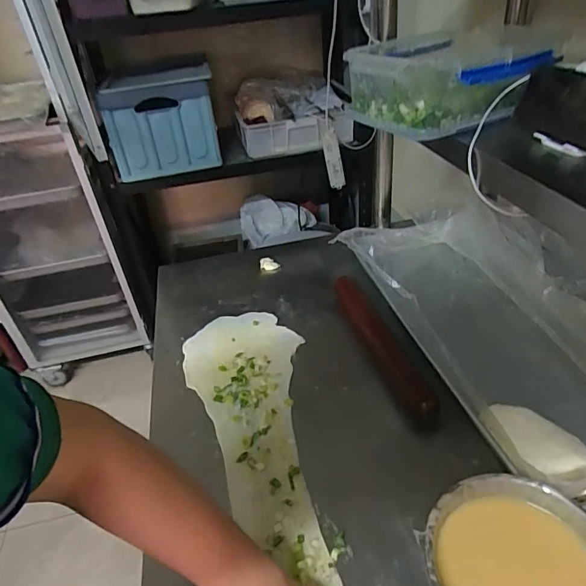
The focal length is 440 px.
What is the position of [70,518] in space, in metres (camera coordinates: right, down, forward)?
(-0.726, 0.736, 1.448)

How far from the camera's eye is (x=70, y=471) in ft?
1.091

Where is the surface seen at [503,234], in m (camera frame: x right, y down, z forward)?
(0.400, -0.110, 0.841)

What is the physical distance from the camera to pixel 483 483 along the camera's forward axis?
457 mm

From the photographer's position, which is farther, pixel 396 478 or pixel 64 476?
pixel 396 478

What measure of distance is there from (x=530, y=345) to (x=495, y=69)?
16.79 inches

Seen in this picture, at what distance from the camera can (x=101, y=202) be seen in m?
1.610

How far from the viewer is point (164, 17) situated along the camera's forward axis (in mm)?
1508

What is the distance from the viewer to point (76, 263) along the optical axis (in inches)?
68.10

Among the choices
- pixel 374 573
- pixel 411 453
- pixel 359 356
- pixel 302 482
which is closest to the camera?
pixel 374 573

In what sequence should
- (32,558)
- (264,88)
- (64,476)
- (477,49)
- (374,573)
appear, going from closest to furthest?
(64,476), (374,573), (477,49), (32,558), (264,88)

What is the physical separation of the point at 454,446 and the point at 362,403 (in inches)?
5.34

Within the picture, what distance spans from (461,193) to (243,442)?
25.40 inches

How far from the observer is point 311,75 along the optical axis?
83.54 inches

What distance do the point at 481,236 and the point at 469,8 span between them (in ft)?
1.676

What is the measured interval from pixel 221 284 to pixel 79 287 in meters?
1.073

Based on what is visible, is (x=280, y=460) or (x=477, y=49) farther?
(x=477, y=49)

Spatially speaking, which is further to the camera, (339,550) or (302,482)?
(302,482)

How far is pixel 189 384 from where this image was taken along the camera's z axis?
698 millimetres

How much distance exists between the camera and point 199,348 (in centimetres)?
76.2

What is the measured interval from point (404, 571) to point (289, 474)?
16.6 centimetres

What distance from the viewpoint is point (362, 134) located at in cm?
160.5

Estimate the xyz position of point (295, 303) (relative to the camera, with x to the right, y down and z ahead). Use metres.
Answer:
(0.004, 0.020, 0.858)
